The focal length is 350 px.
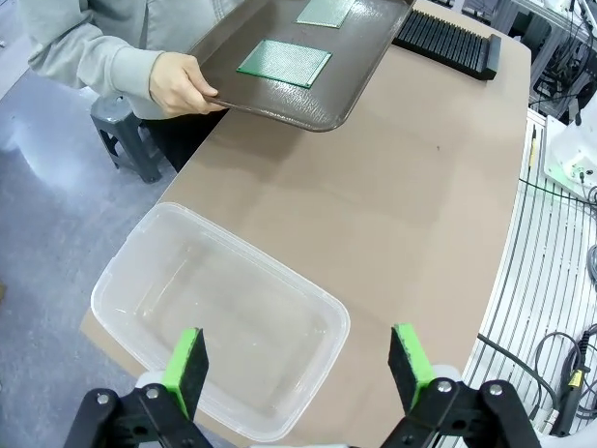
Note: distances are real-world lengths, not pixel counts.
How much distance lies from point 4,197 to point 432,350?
2.389m

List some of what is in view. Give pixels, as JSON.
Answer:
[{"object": "clear tub", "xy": [134, 280]}]

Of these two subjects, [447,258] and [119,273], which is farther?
[447,258]

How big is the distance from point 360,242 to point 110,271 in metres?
0.387

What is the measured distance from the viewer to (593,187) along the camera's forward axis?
705 millimetres

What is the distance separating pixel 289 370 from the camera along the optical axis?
480 millimetres

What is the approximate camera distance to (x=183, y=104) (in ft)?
1.396

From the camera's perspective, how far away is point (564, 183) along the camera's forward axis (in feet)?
2.444

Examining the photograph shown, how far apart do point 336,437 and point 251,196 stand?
0.411 meters

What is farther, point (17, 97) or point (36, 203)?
point (17, 97)

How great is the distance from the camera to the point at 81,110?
186.4 cm

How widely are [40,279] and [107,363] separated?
0.610 m

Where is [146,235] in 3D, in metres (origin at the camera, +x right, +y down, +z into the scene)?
(-0.223, 0.017, 0.479)

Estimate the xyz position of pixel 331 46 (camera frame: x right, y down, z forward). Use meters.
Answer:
(0.049, -0.260, 0.467)

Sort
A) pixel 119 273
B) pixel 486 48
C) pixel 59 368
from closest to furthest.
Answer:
pixel 119 273, pixel 486 48, pixel 59 368

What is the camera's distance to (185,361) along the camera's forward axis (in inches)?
4.52

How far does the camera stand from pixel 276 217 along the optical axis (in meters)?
0.578

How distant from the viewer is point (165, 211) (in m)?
0.479
